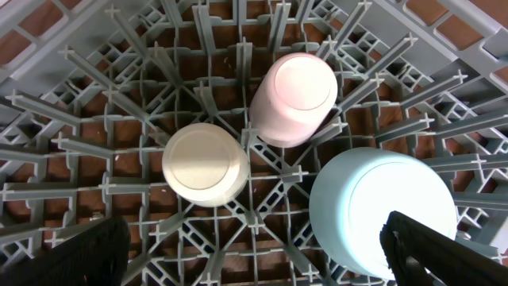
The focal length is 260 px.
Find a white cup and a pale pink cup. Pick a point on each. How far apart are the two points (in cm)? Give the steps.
White cup: at (205, 167), depth ~ 18.7 cm
Pale pink cup: at (295, 96), depth ~ 20.1 cm
Difference across the image ~ 8.7 cm
Depth difference = 20.1 - 18.7 = 1.4 cm
Straight-line distance = sqrt(difference across the image**2 + depth difference**2) = sqrt(8.7**2 + 1.4**2) = 8.8 cm
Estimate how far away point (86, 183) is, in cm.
28.4
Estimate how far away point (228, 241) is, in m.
0.272
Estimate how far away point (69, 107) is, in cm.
28.5
